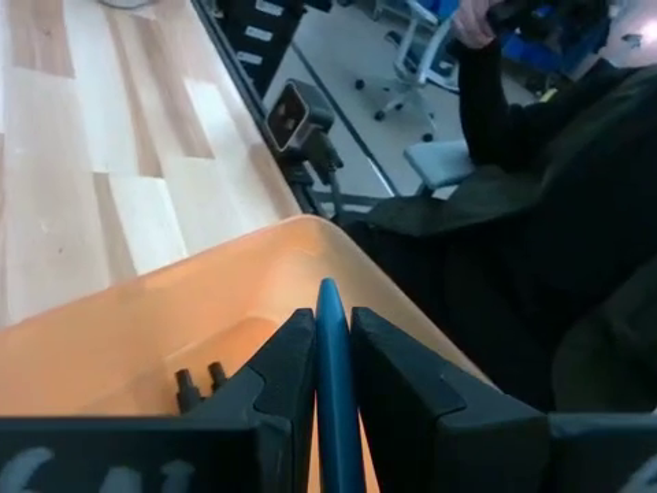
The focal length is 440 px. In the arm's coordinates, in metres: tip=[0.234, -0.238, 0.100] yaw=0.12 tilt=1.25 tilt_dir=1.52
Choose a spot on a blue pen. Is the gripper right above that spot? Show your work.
Blue pen: at (329, 329)
Spot straight below the gripper: (330, 328)
Offset right in the image ≈ -0.005 m
Offset up in the image ≈ -0.007 m
Image right, in the arm's axes = (cos(yaw), sin(yaw)) = (cos(0.12), sin(0.12)) = (0.993, 0.120)
Image up, in the arm's axes = (-sin(yaw), cos(yaw)) = (-0.120, 0.993)
Move = offset right × image right + offset up × image up = -0.005 × (0.993, 0.120) + (-0.007) × (-0.120, 0.993) = (-0.004, -0.008) m
Target = tip + move = (0.234, -0.238) + (-0.004, -0.008) = (0.230, -0.246) m
Length of the move = √((-0.004)² + (-0.008)²) = 0.009 m
Lined up (within 0.02 m)? 0.009 < 0.02, so yes
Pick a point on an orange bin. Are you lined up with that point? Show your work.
Orange bin: at (121, 341)
Spot straight below the gripper: (330, 328)
Offset right in the image ≈ -0.043 m
Offset up in the image ≈ 0.037 m (as if seen from straight overhead; perspective puts the point's pixel below the landing spot)
Image right, in the arm's axes = (cos(yaw), sin(yaw)) = (cos(0.12), sin(0.12)) = (0.993, 0.120)
Image up, in the arm's axes = (-sin(yaw), cos(yaw)) = (-0.120, 0.993)
Move = offset right × image right + offset up × image up = -0.043 × (0.993, 0.120) + 0.037 × (-0.120, 0.993) = (-0.047, 0.032) m
Target = tip + move = (0.234, -0.238) + (-0.047, 0.032) = (0.187, -0.206) m
Length of the move = √((-0.047)² + 0.032²) = 0.057 m
Lined up (within 0.02 m)? 0.057 ≥ 0.02, so no
